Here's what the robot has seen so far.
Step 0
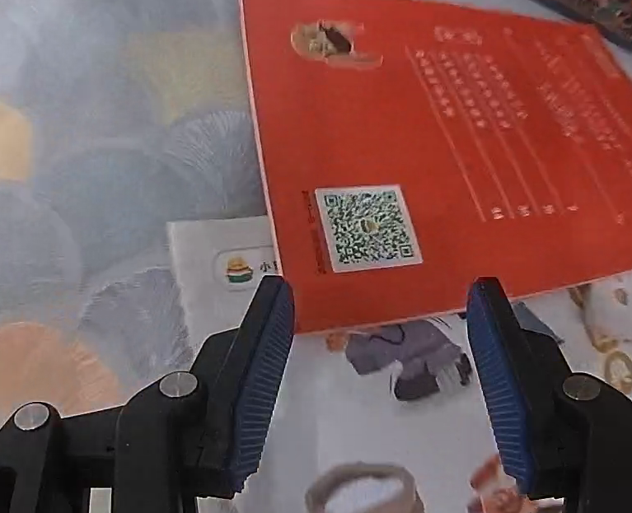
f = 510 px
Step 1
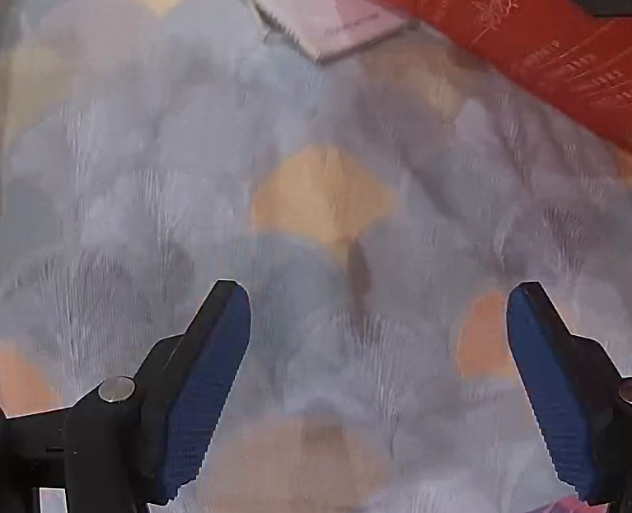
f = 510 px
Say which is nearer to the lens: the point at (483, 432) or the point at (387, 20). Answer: The point at (483, 432)
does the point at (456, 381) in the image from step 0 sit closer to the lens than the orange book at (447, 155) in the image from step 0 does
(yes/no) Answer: Yes
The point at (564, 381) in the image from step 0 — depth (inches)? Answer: 3.0 in
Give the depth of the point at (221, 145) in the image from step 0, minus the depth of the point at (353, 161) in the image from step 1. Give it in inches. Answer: -1.1 in
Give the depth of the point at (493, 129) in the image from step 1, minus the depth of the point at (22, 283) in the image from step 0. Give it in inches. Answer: 3.4 in
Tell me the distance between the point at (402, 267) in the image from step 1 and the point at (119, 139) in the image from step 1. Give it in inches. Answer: 4.7 in
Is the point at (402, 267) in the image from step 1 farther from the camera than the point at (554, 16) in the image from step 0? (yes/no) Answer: No
